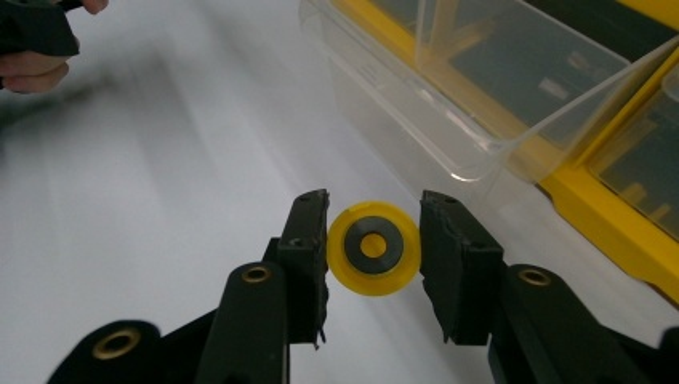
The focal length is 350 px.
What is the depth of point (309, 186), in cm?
23.0
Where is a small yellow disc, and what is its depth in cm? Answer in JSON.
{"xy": [372, 245], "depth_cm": 8.9}
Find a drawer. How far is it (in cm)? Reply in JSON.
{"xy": [447, 120], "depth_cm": 11.6}
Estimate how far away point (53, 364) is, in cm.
18.6
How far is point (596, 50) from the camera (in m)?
0.136
